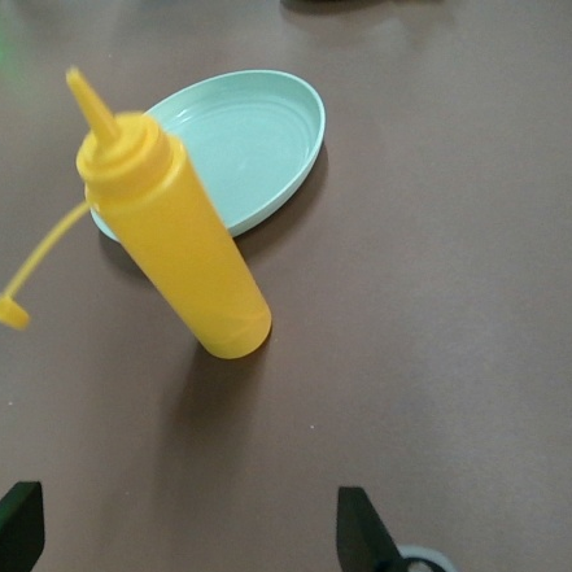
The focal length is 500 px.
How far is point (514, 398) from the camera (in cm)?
23.6
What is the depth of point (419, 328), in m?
0.273
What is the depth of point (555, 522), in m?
0.204
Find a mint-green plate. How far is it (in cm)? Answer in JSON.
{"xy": [252, 126], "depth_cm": 41.8}
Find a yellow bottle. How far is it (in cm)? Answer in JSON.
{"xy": [144, 188], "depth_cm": 19.7}
